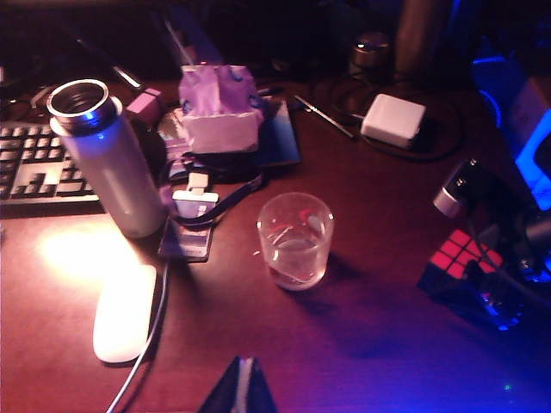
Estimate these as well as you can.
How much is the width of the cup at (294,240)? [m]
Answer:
0.078
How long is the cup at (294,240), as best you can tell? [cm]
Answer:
11.3
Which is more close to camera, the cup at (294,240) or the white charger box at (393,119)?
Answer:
cup
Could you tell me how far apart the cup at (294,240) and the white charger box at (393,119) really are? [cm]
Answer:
25.8
